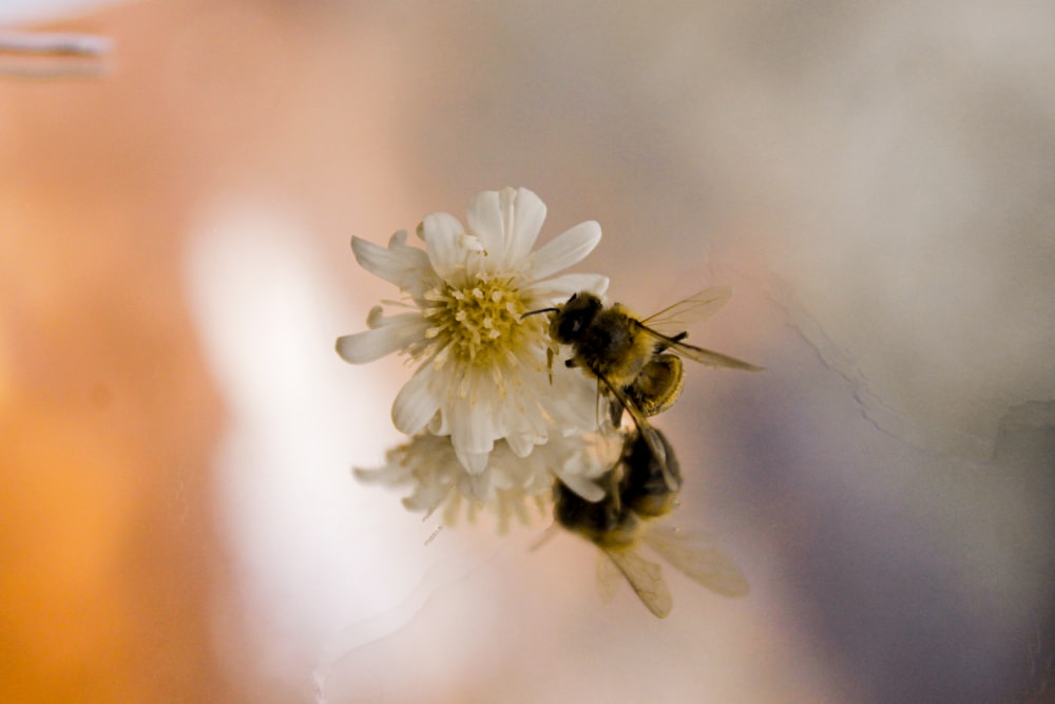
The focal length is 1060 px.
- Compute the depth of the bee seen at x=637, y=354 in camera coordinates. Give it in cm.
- 7.0 cm
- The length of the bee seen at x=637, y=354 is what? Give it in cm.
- 1.6 cm
